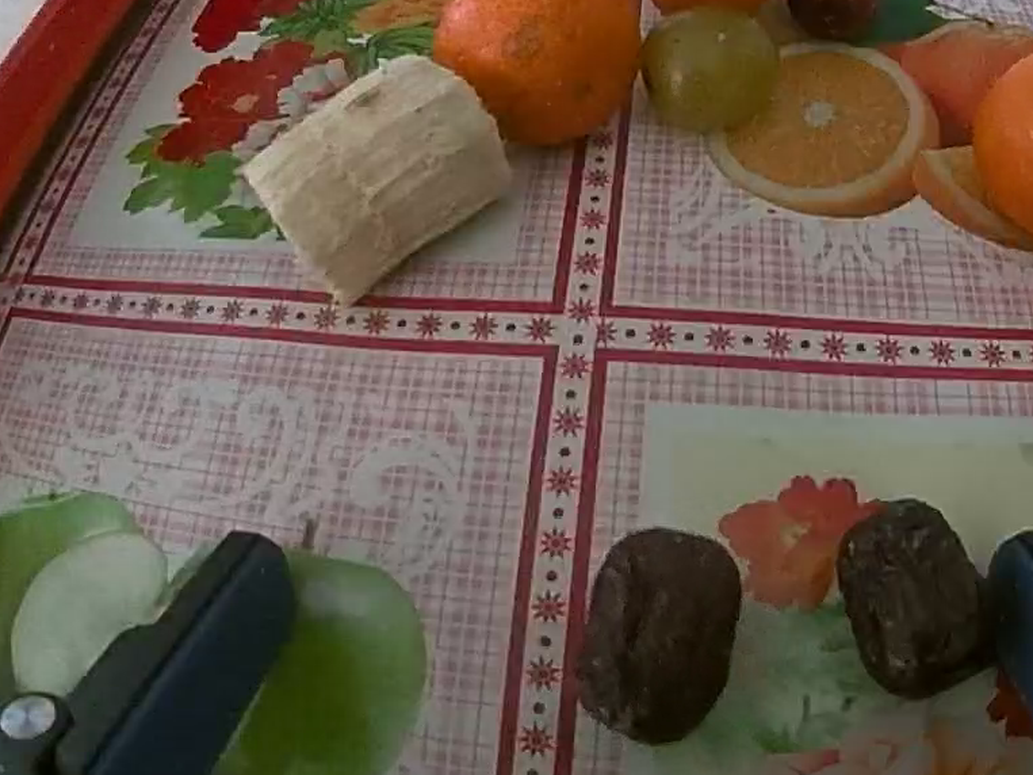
<question>Which side border of the image, left or right, has more space between it and the green fruit at 712,65?</question>
<answer>left</answer>
<question>Looking at this photo directly, which side of the picture is the green fruit at 712,65 on, right or left?</question>
<answer>right</answer>
<question>If a spotlight crossed the photo starting at the left edge, would it light the red tray at 11,167 after or before lighting the centre?</question>
<answer>before</answer>
